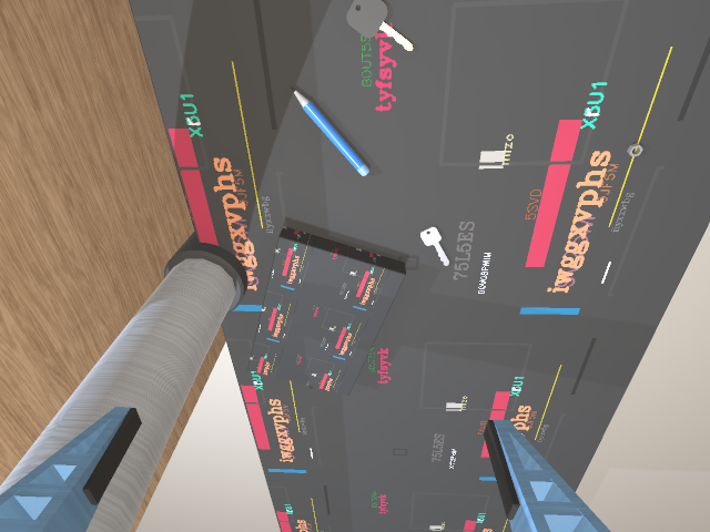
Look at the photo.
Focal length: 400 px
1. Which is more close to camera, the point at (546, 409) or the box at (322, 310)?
Closer: the box at (322, 310)
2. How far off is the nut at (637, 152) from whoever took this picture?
I'd estimate 354 mm.
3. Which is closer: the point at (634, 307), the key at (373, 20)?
It looks like the key at (373, 20) is nearer.
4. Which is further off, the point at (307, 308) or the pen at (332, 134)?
The point at (307, 308) is the more distant one.
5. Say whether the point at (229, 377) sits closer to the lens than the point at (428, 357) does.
no
